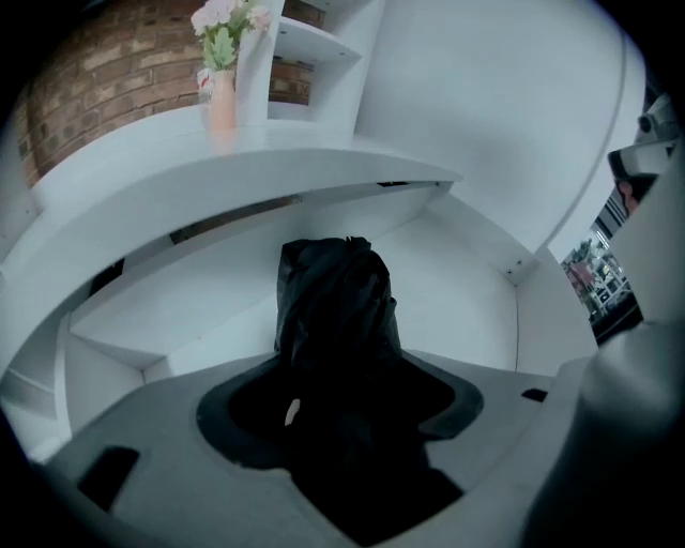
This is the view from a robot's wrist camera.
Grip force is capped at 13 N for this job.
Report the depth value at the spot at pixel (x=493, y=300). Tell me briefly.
The spot at pixel (x=493, y=300) sits about 228 mm away.

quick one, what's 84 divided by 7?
84 divided by 7 is 12.

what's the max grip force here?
The grip force is capped at 13 N.

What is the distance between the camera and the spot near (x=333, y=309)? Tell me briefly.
92 mm, roughly.

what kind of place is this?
It's an indoor space with white shelving units and some brickwork behind them.

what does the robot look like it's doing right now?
It seems to be holding or handling a dark, bunched-up item in front of some white shelving.

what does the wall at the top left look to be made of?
brown brick

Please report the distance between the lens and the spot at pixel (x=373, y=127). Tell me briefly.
It's roughly 605 mm from the lens.

